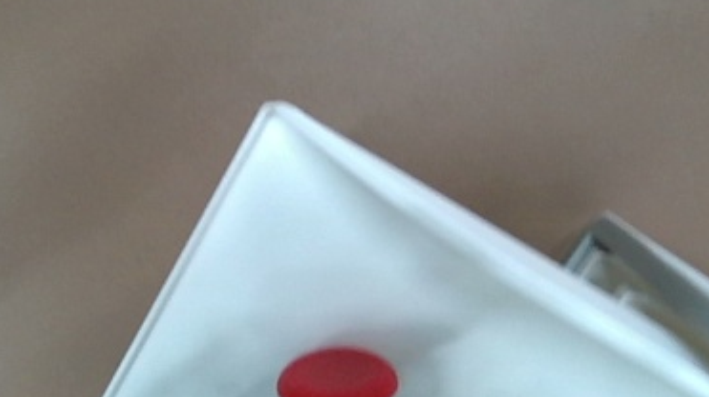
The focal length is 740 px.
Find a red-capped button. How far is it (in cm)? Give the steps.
Location: (337, 384)
Edges: (278, 385), (398, 385)
Apparent size = 398 - 278 = 120 px
True size: about 3.9 cm
Distance from the camera = focal length * true size / apparent size = 740 * 3.9 / 120 = 24.1 cm
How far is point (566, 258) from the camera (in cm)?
39.0
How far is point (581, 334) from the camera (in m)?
0.235
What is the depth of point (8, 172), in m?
0.414
